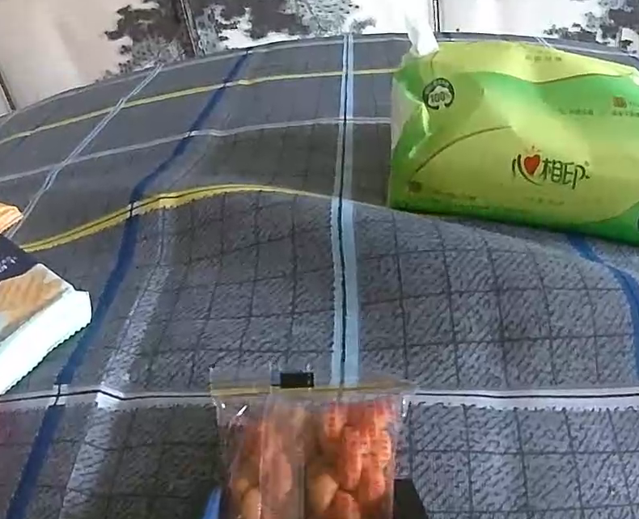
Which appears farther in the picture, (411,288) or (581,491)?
(411,288)

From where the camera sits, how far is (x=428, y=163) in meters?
0.196

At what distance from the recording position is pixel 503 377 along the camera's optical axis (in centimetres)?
14.5

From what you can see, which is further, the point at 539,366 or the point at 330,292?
the point at 330,292

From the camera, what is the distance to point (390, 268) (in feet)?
0.571

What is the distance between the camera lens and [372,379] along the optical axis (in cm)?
14.9

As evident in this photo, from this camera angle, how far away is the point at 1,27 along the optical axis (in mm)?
873

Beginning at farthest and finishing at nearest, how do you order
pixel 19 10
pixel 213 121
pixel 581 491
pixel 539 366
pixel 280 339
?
pixel 19 10
pixel 213 121
pixel 280 339
pixel 539 366
pixel 581 491

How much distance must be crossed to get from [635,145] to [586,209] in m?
0.035

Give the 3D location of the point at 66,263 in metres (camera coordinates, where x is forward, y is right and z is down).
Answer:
(0.226, -0.125, -0.002)

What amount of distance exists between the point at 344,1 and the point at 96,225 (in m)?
0.841

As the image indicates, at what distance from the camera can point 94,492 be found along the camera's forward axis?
125mm

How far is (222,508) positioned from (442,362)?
83 millimetres

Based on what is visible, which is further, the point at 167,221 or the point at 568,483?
the point at 167,221

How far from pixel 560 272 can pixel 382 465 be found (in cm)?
9.7

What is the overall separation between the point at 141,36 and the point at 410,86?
89.7 cm

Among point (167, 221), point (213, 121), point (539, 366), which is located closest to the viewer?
point (539, 366)

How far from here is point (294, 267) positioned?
7.34 inches

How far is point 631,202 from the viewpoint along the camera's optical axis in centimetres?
17.4

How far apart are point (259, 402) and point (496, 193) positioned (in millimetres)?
131

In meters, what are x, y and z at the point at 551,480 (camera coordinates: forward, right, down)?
(0.116, 0.065, 0.057)

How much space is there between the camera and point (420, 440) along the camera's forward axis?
5.04 inches

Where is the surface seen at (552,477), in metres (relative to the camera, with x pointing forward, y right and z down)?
(0.116, 0.065, 0.057)
